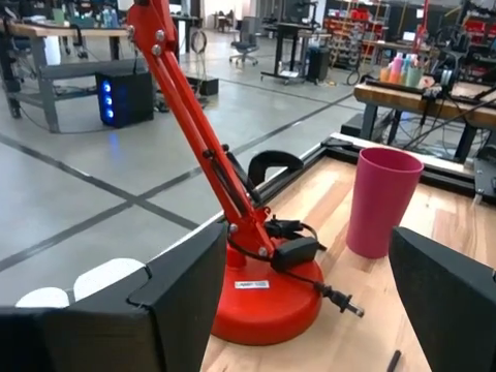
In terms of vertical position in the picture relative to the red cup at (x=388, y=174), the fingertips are further down.
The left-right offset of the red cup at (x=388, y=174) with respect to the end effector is 11.1 cm to the right.
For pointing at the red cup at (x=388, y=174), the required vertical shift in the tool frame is down.
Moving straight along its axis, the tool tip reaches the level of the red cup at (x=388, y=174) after 26.3 cm.
